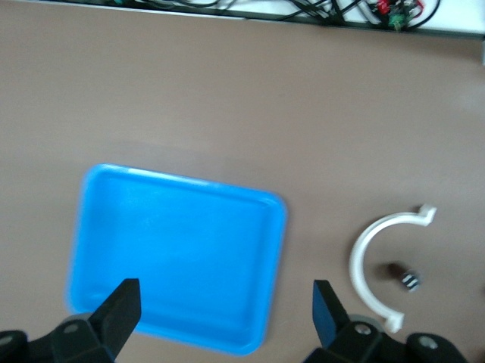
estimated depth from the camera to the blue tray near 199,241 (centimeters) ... 49.2
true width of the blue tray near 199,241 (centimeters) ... 33.3
